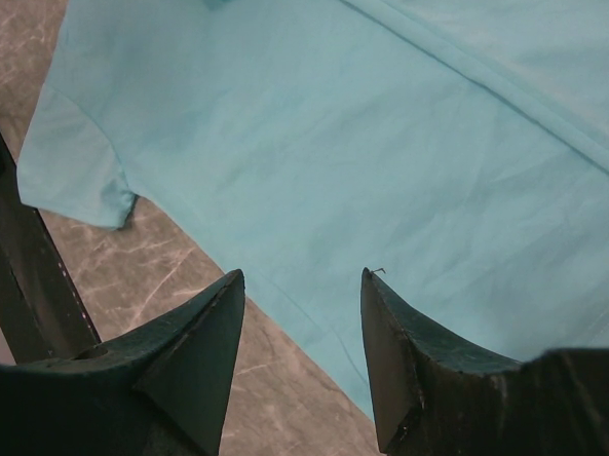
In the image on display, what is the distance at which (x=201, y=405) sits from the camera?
9.5cm

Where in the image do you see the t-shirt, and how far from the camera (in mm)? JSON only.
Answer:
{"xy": [338, 142], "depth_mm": 311}

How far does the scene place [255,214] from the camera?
33.8 cm

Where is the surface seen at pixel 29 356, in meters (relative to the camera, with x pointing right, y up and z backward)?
(-0.300, -0.140, -0.442)

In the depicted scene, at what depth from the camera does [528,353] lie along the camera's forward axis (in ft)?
0.833

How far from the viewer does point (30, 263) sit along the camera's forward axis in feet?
1.476

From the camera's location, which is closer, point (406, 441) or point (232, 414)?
point (406, 441)

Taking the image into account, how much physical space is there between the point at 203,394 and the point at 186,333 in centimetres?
1.9

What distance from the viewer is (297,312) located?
0.320m

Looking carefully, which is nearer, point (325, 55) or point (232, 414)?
point (325, 55)

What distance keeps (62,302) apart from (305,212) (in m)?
0.293

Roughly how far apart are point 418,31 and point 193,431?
295 mm

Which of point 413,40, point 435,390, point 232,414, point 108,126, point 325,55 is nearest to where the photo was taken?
point 435,390

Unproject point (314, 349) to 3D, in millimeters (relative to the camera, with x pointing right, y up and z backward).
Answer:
(8, -95, -313)

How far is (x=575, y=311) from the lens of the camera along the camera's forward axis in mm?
244

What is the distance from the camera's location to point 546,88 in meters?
0.255

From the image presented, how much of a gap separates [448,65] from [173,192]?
0.253m

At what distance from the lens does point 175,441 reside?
0.079 meters
